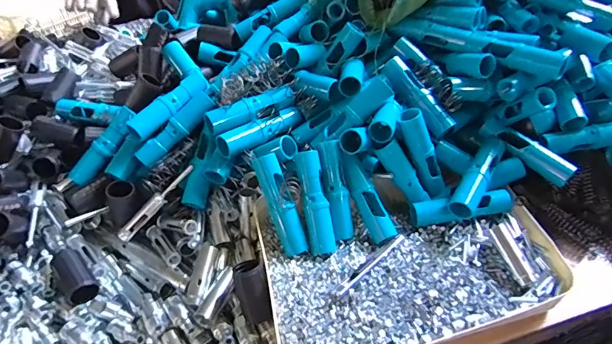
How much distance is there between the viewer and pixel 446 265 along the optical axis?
1.529 feet

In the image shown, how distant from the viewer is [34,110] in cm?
61.9

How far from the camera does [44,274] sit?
0.48 metres

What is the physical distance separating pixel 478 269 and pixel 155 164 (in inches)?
16.34

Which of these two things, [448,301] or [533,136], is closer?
[448,301]

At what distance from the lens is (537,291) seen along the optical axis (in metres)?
0.45

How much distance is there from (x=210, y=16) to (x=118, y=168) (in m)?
0.39

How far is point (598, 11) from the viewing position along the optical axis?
0.57 metres

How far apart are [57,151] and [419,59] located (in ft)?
1.72

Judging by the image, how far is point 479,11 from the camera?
0.56 m

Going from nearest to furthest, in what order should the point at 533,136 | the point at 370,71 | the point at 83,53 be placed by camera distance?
the point at 533,136 → the point at 370,71 → the point at 83,53

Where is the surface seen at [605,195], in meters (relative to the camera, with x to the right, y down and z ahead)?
(0.376, 0.030, 0.514)

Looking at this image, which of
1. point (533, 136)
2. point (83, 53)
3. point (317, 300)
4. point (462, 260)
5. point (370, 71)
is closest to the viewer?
point (317, 300)

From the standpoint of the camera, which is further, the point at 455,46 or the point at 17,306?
the point at 455,46

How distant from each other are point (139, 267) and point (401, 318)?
0.33 m

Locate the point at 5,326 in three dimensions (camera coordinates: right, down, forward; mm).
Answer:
(-324, 167, 441)

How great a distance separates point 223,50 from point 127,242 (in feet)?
1.05

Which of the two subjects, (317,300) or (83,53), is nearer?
(317,300)

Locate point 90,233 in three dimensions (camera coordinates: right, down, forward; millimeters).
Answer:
(-289, 82, 549)

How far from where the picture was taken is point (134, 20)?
4.094 feet

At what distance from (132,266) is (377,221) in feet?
1.05

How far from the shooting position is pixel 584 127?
1.685 ft

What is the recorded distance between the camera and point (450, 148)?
1.761ft
